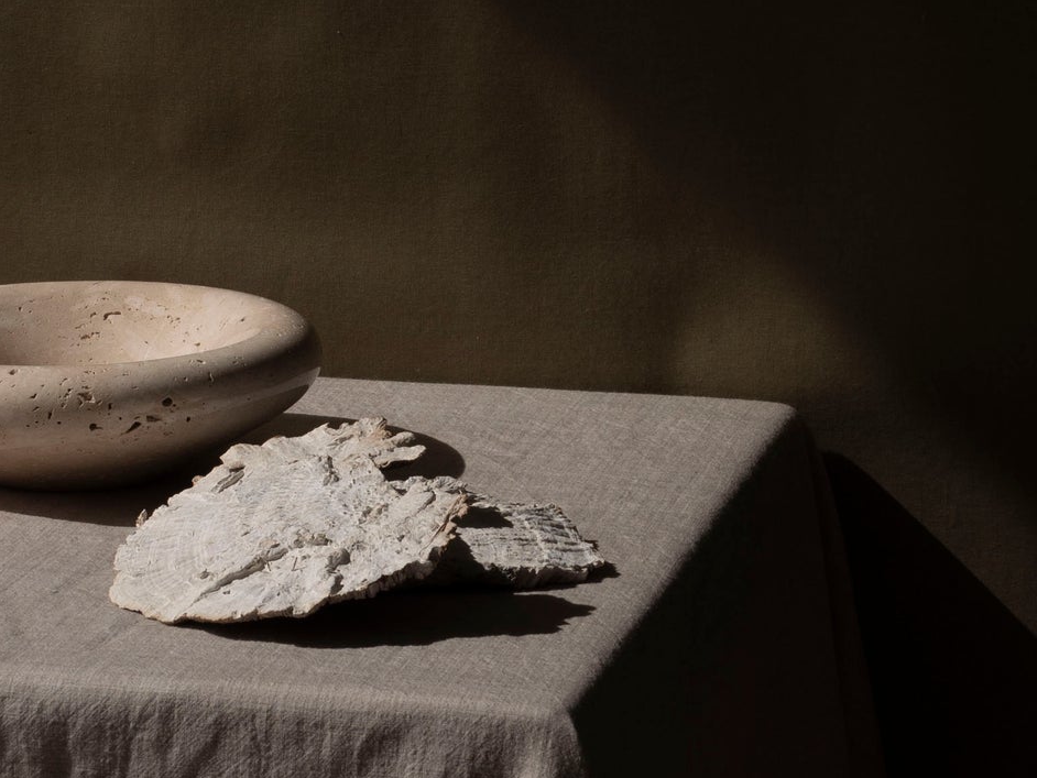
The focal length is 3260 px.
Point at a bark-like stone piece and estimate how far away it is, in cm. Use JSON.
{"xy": [287, 530], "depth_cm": 152.5}
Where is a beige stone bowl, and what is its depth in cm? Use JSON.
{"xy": [68, 375], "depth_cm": 164.8}
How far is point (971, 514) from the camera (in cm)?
191.5
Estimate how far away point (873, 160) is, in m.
1.892
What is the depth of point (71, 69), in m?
2.008
